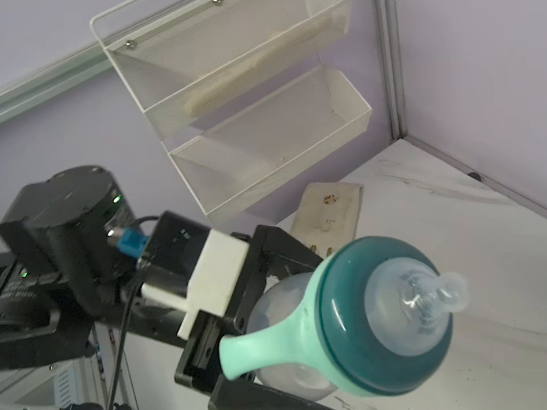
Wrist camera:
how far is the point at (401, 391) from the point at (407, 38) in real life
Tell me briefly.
~0.747 m
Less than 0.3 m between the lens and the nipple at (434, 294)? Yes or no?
Yes.
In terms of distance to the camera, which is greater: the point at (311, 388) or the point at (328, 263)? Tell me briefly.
the point at (311, 388)
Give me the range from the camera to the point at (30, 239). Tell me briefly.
Maybe 0.252 m.
